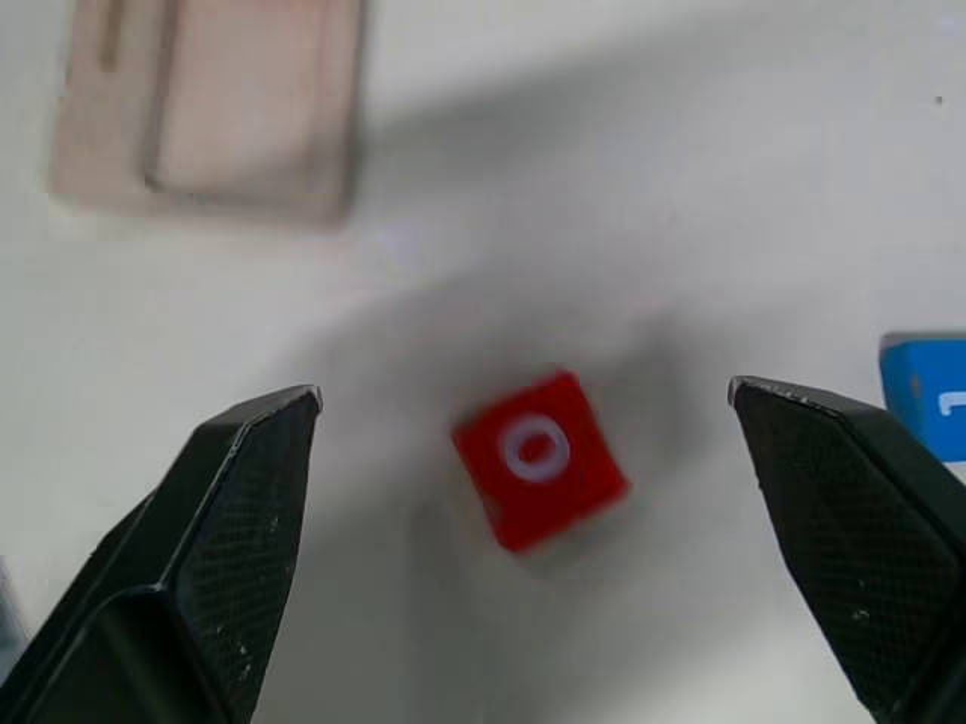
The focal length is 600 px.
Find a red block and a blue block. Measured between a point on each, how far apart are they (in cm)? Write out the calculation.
Red block: pixel (535, 453), depth ≈ 13.4 cm
Blue block: pixel (924, 370), depth ≈ 14.8 cm
Difference across the image ≈ 10.1 cm
Depth difference = 14.8 - 13.4 = 1.4 cm
Total distance = √(difference across the image² + depth difference²) = √(10.1² + 1.4²) = 10.2 cm
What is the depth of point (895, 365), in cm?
15.4
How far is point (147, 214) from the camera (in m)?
0.150
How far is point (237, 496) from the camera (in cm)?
6.9
